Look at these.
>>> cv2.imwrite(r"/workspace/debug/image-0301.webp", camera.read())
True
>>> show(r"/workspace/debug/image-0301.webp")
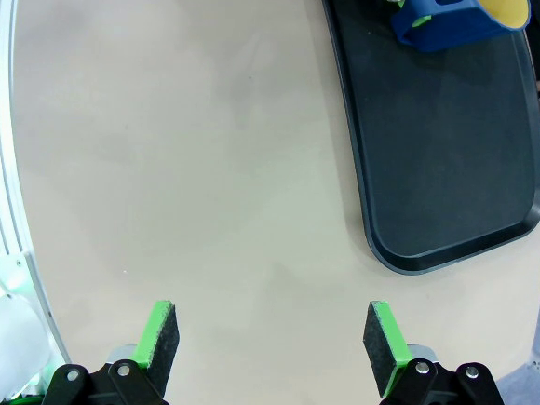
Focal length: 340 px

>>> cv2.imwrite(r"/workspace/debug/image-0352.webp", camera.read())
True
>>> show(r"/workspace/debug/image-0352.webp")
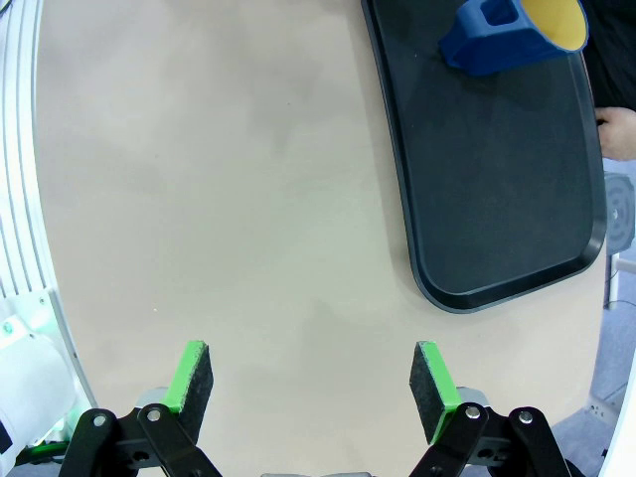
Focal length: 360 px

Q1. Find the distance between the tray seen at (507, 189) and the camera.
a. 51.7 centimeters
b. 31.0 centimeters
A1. b

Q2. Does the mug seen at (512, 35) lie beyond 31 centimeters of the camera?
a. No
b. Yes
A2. a

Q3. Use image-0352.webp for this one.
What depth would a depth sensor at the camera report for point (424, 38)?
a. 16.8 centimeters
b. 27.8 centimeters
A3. b

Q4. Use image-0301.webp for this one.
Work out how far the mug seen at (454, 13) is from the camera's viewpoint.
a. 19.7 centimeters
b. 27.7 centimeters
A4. a

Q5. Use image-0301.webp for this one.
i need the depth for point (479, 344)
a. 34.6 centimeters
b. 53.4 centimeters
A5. a

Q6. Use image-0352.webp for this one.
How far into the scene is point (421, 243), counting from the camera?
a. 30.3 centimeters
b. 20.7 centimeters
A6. a

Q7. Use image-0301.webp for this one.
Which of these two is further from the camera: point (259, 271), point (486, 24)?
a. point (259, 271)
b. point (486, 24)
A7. a

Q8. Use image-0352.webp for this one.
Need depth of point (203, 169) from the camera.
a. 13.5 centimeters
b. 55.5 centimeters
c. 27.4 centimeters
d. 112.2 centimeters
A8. c

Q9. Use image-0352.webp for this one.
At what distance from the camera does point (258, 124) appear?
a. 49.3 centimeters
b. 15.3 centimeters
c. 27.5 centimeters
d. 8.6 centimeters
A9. c

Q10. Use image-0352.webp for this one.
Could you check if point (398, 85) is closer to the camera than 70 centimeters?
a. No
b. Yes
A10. b

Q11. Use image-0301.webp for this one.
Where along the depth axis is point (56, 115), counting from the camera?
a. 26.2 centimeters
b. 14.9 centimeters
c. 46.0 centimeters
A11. a

